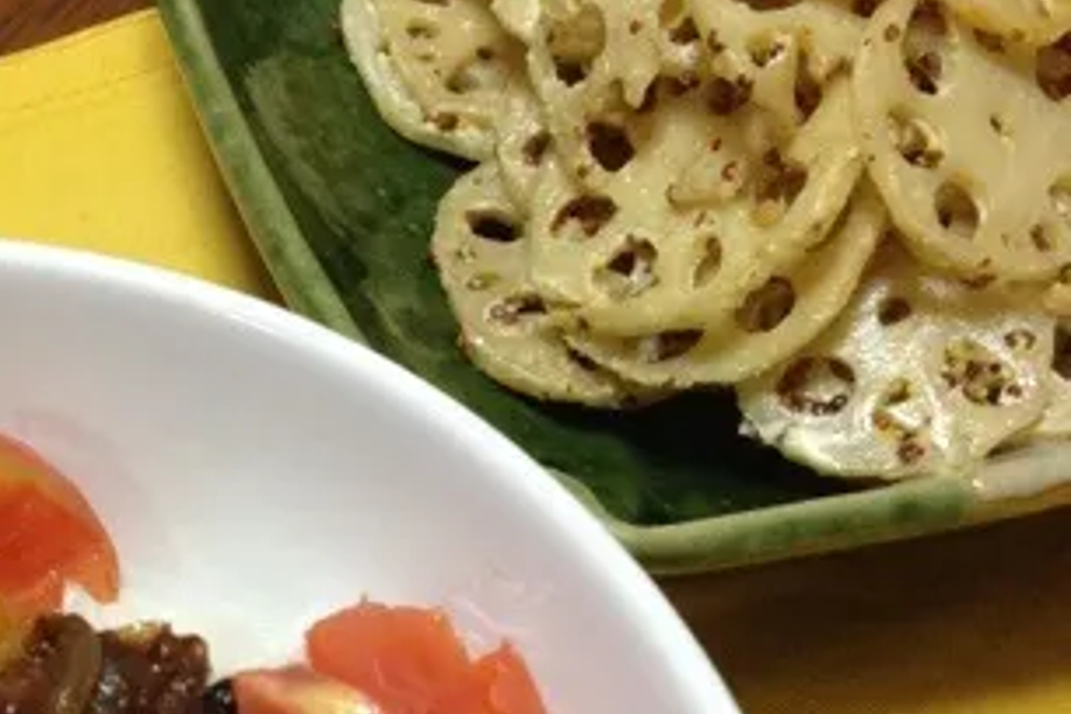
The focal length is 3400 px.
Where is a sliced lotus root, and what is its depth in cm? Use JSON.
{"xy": [687, 211], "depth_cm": 43.3}
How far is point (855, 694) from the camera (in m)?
0.409
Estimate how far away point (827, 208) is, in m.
0.415
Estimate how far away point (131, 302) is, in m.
0.354
